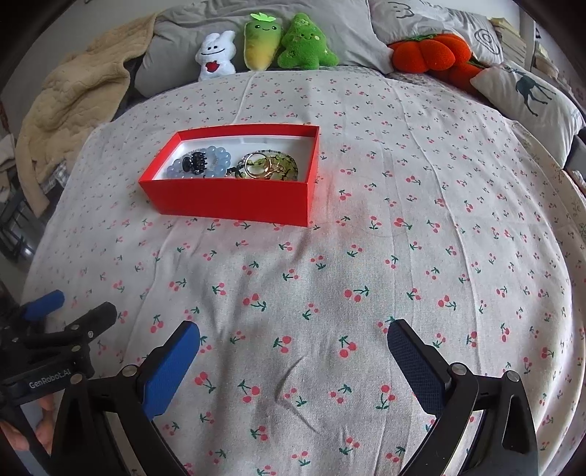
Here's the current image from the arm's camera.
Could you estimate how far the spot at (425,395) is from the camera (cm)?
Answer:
Around 6.3 cm.
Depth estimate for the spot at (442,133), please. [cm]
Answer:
Around 29.3 cm.
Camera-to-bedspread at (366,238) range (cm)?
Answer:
Around 19.2 cm.
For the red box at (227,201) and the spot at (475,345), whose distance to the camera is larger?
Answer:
The red box at (227,201).
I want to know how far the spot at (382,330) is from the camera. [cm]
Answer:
Around 15.1 cm.
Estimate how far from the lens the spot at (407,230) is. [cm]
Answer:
Around 19.4 cm.
